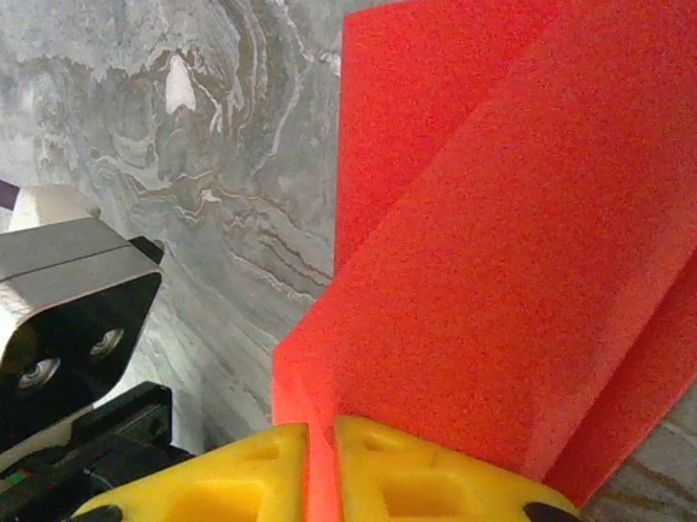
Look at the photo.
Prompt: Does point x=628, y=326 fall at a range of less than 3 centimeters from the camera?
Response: no

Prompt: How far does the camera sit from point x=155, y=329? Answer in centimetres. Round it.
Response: 21 centimeters

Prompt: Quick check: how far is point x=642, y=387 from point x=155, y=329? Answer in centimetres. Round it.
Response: 18 centimeters

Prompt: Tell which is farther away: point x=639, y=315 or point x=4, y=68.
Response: point x=4, y=68

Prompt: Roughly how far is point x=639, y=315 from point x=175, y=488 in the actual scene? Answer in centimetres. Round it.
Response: 6 centimeters

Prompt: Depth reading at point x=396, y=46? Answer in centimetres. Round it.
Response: 9 centimeters

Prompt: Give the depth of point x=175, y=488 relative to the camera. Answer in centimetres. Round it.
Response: 7 centimeters

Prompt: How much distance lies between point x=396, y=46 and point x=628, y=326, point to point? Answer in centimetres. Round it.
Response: 5 centimeters

